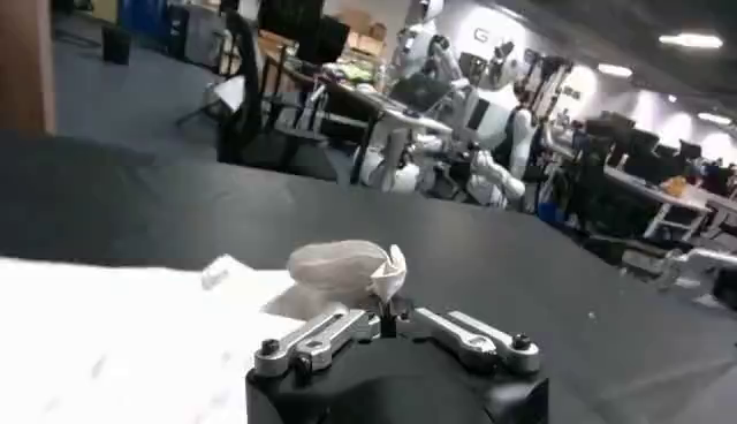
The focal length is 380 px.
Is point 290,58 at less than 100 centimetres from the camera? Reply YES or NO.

NO.

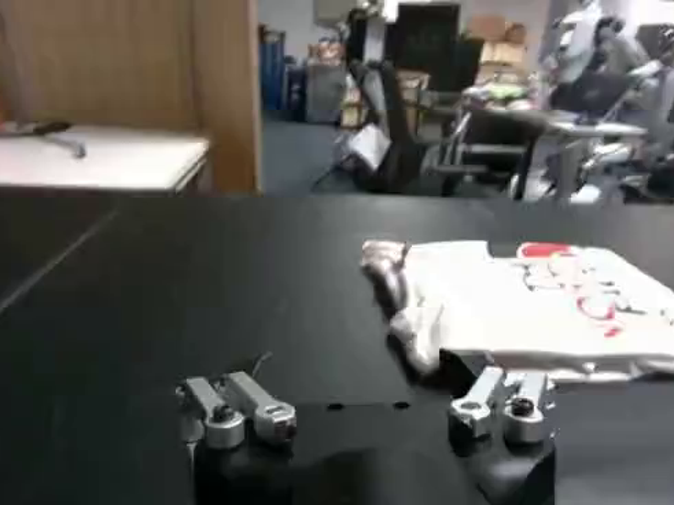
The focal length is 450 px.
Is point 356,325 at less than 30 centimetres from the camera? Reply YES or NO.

NO.

